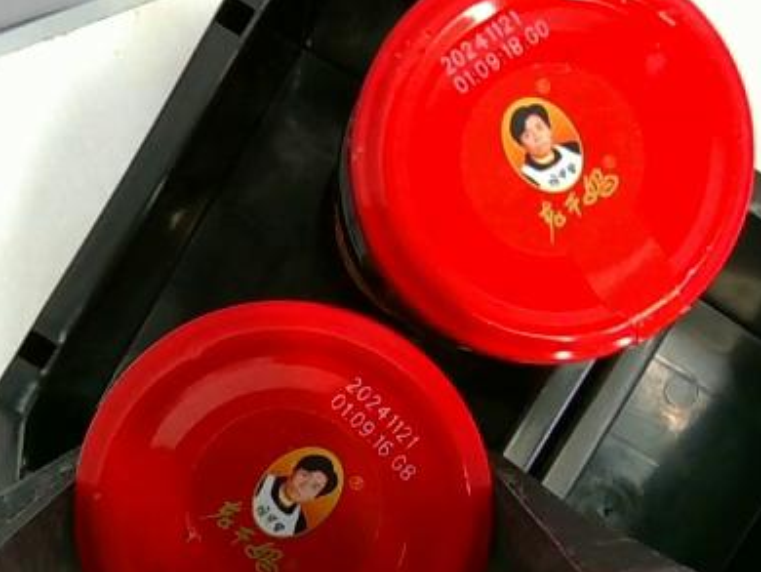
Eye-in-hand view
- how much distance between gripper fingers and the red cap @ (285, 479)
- 1.5 inches.
